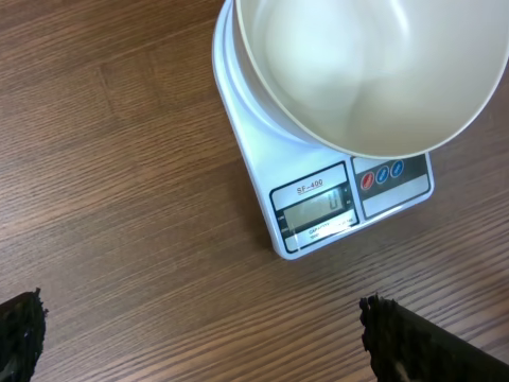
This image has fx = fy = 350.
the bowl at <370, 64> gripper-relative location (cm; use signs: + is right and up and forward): [+11.7, +4.6, +19.8]
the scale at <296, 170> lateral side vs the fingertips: right
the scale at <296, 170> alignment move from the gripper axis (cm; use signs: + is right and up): [+6.5, -2.9]
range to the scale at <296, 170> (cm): 26.4
